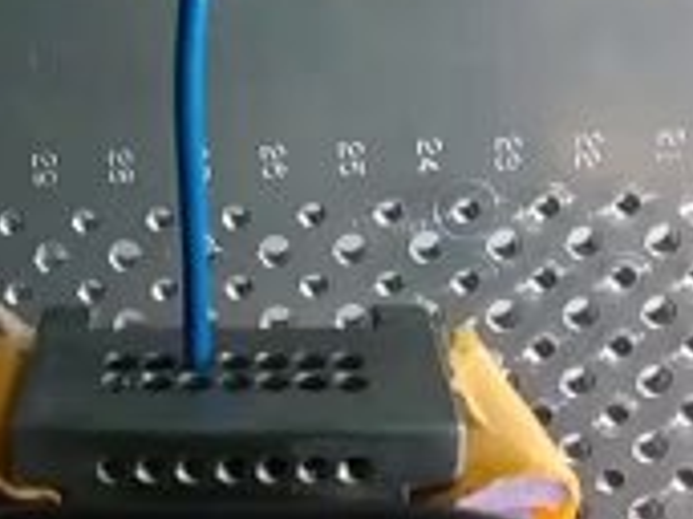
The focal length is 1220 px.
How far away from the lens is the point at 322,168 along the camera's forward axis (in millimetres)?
316

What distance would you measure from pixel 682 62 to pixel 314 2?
9.2cm

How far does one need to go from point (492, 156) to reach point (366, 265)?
43mm

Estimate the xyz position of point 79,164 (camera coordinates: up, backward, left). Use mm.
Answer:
(25, -311, 69)

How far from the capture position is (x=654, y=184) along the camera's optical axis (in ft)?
1.057

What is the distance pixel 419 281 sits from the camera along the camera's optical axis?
1.077ft

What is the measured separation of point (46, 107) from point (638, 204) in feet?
0.506

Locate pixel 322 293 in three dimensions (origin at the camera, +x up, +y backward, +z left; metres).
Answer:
(-0.009, -0.328, 0.007)

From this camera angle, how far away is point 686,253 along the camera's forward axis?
0.329 m

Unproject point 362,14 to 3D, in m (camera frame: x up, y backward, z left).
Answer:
(0.061, -0.302, -0.004)

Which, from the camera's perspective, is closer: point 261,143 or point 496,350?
point 261,143

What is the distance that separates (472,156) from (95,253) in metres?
0.102

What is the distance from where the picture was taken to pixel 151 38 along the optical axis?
0.300m

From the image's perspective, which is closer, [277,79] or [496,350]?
[277,79]

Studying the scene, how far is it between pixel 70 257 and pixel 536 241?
0.403 ft

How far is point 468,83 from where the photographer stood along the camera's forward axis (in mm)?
310

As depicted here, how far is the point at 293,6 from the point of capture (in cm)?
30.0

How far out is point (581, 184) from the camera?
32.1cm

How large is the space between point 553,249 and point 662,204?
0.029 metres

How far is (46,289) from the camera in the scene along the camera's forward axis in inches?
12.70

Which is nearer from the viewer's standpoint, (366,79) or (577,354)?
(366,79)
